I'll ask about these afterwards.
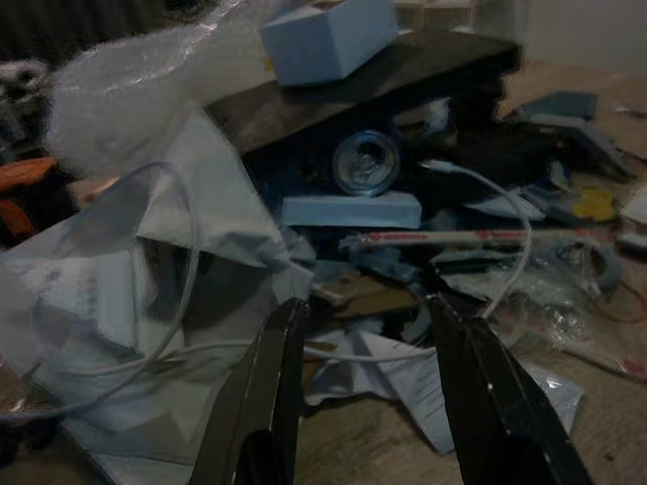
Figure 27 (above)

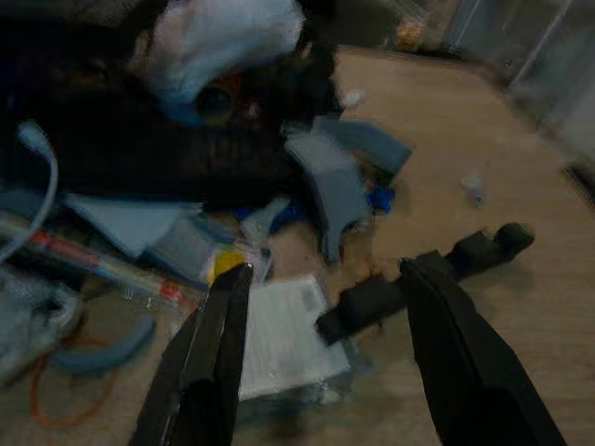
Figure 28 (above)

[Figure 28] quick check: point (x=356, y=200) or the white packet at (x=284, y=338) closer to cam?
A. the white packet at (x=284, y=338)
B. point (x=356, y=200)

A.

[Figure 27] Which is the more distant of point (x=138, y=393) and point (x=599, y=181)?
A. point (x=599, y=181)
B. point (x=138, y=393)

A.

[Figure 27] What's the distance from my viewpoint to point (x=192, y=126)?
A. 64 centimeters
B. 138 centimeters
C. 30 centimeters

C.

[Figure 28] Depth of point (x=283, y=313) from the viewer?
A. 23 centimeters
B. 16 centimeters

A.

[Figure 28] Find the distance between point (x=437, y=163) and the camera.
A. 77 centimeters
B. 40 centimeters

B.

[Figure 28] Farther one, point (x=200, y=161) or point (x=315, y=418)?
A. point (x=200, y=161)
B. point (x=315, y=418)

A.

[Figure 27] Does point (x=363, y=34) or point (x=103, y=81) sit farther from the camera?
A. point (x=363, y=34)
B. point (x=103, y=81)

A.

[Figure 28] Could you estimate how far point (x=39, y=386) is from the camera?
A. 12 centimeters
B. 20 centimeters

B.

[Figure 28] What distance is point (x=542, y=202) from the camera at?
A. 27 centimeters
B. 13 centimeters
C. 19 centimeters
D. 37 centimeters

D.

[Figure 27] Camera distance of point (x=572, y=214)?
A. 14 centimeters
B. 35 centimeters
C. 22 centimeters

B.

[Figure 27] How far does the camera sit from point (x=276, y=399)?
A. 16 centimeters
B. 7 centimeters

B.

